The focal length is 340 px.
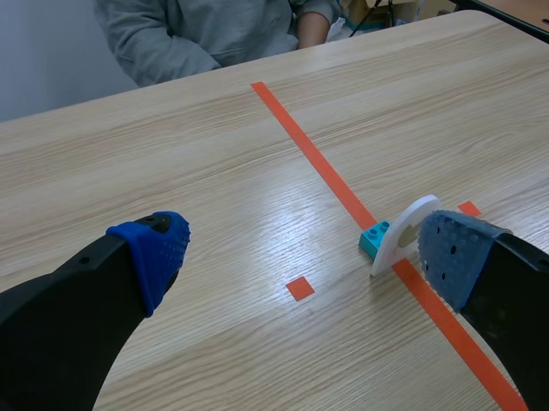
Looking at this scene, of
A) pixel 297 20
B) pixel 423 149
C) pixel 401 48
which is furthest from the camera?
pixel 297 20

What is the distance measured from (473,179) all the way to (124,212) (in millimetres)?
406

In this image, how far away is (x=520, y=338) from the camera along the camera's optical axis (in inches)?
3.26

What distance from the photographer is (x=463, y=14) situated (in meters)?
0.676

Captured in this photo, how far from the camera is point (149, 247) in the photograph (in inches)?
3.83

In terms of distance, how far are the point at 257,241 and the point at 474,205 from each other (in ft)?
0.811

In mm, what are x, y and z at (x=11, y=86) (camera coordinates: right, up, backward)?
(-574, 272, -719)

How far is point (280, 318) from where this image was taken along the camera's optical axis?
0.298m

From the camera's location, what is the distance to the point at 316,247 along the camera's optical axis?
0.342 m

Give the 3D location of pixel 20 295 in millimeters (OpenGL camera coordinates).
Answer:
(-49, -16, -64)

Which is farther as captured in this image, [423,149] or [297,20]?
[297,20]

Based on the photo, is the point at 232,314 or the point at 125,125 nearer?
the point at 232,314

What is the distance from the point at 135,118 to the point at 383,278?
38.2 cm

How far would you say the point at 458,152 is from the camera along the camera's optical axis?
1.409ft

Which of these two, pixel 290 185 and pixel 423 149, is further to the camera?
pixel 423 149

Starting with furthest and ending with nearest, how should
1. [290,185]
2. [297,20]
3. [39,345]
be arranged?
[297,20] → [290,185] → [39,345]

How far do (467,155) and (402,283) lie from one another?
216mm

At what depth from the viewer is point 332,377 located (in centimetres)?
26.9

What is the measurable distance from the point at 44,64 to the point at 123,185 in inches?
22.37

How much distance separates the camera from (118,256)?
0.087m

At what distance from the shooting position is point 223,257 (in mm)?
336

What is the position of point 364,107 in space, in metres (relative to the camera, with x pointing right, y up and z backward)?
(0.126, 0.152, -0.484)
